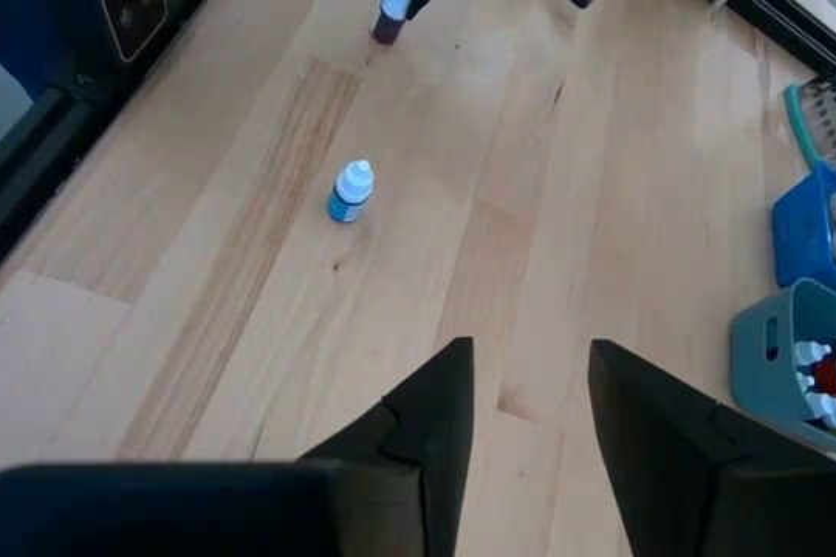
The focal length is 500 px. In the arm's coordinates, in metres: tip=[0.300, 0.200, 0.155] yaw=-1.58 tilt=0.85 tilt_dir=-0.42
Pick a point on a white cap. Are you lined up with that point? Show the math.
White cap: at (356, 178)
Where the gripper would land, going straight down: (369, 433)
Offset right in the image ≈ -0.026 m
Offset up in the image ≈ 0.118 m
Image right, in the arm's axes = (cos(yaw), sin(yaw)) = (cos(-1.58), sin(-1.58)) = (-0.009, -1.000)
Image up, in the arm's axes = (-sin(yaw), cos(yaw)) = (1.000, -0.009)
Move = offset right * image right + offset up * image up = -0.026 * (-0.009, -1.000) + 0.118 * (1.000, -0.009) = (0.118, 0.025) m
Target = tip + move = (0.300, 0.200) + (0.118, 0.025) = (0.418, 0.225) m
Length of the move = sqrt(0.118^2 + 0.025^2) = 0.121 m
Lined up (within 0.02 m)? 0.121 >= 0.02, so no
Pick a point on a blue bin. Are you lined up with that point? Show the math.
Blue bin: at (799, 214)
Where the gripper would land, going straight down: (369, 433)
Offset right in the image ≈ 0.359 m
Offset up in the image ≈ 0.199 m
Image right, in the arm's axes = (cos(yaw), sin(yaw)) = (cos(-1.58), sin(-1.58)) = (-0.009, -1.000)
Image up, in the arm's axes = (-sin(yaw), cos(yaw)) = (1.000, -0.009)
Move = offset right * image right + offset up * image up = 0.359 * (-0.009, -1.000) + 0.199 * (1.000, -0.009) = (0.196, -0.361) m
Target = tip + move = (0.300, 0.200) + (0.196, -0.361) = (0.496, -0.161) m
Length of the move = sqrt(0.196^2 + (-0.361)^2) = 0.411 m
Lined up (within 0.02 m)? 0.411 >= 0.02, so no
